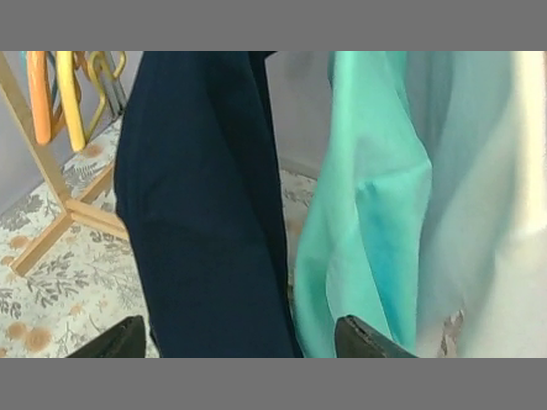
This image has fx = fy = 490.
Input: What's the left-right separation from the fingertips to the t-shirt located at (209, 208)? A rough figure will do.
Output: 2 cm left.
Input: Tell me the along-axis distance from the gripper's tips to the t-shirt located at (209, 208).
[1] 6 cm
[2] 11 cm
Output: 2
